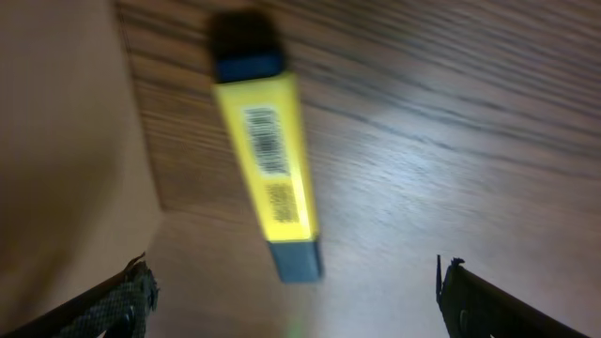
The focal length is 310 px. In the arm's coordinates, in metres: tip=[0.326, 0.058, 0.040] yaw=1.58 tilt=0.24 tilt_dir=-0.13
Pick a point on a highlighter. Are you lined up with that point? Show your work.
Highlighter: pixel (268, 178)
Spot straight below the gripper: (301, 198)
Gap right in the picture ≈ -0.013 m
Gap up in the picture ≈ 0.010 m
Picture right, in the arm's axes = (cos(yaw), sin(yaw)) = (cos(1.58), sin(1.58)) = (-0.009, 1.000)
Picture up, in the arm's axes = (-sin(yaw), cos(yaw)) = (-1.000, -0.009)
Move = gap right · picture right + gap up · picture up = -0.013 · (-0.009, 1.000) + 0.010 · (-1.000, -0.009) = (-0.010, -0.013) m
Goal = tip + move = (0.326, 0.058) + (-0.010, -0.013) = (0.316, 0.045) m
Length of the move = √((-0.010)² + (-0.013)²) = 0.016 m
Lined up (within 0.02 m)? 0.016 < 0.02, so yes
